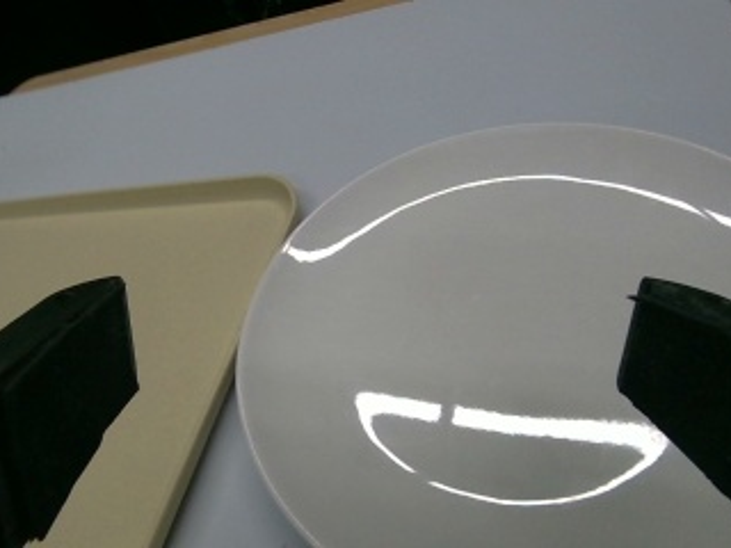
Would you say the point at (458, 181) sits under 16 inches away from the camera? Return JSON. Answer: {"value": true}
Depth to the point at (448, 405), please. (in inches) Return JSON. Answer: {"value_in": 6.7}
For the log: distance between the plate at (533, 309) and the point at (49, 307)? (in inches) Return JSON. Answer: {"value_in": 6.3}
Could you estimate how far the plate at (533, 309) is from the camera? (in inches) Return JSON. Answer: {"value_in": 7.4}
